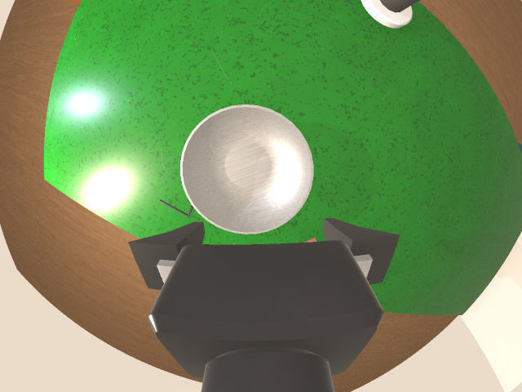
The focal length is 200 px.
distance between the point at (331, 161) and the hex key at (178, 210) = 0.249 meters
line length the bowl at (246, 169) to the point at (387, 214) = 0.254 meters
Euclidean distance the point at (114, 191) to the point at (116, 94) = 0.170 meters
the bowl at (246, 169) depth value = 0.285 meters
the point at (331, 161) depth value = 0.281 meters
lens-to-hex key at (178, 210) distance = 0.312 meters
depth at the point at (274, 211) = 0.282 meters
